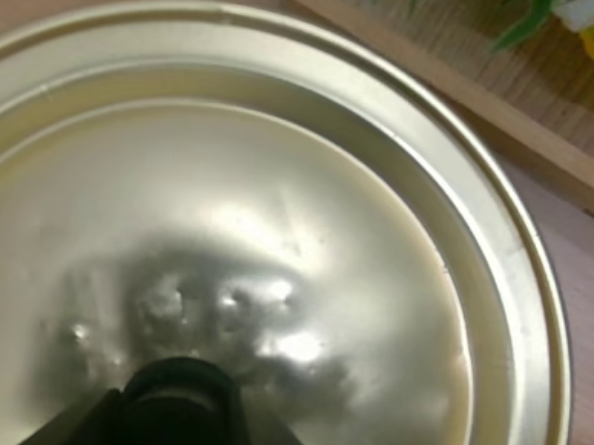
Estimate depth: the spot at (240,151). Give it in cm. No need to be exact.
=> Somewhere near 15 cm.
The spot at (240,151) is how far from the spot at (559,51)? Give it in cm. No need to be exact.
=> About 13 cm, straight-line.
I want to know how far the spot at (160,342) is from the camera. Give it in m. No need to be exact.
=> Roughly 0.14 m from the viewpoint.
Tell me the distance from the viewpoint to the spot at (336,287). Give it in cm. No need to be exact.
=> Approximately 15 cm.
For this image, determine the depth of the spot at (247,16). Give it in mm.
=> About 140 mm from the camera.
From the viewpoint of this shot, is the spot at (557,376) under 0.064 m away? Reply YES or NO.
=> NO
